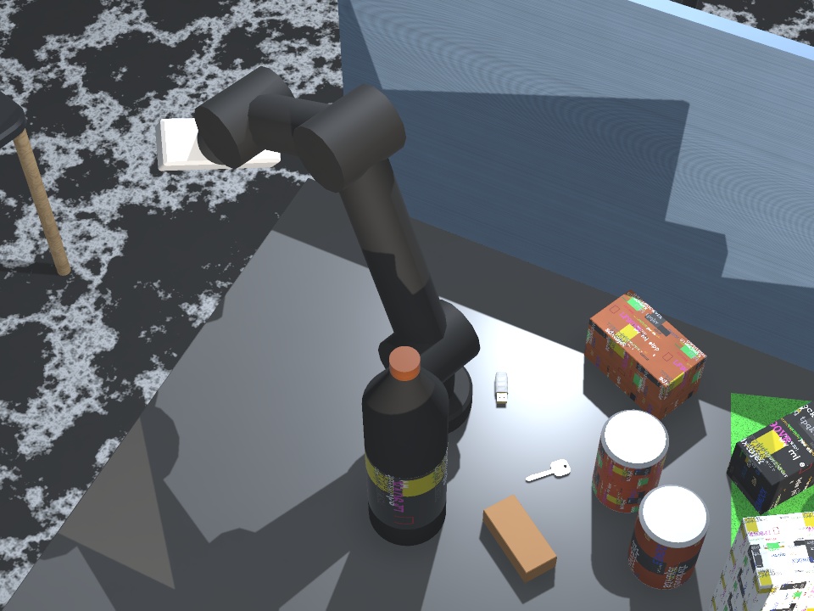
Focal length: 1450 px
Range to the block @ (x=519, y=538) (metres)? 1.60
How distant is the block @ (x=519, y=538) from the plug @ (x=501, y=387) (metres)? 0.21
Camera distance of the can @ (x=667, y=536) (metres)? 1.51
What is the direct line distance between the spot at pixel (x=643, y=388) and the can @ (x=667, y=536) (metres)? 0.24
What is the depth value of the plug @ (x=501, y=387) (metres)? 1.74
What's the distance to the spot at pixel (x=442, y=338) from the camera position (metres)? 1.61
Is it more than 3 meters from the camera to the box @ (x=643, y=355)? No
